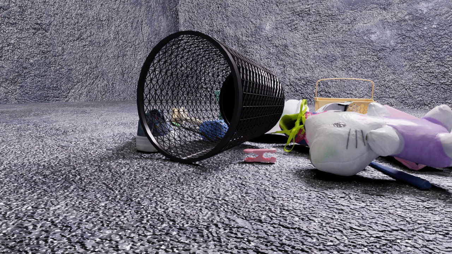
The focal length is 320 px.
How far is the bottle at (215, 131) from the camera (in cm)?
80.9
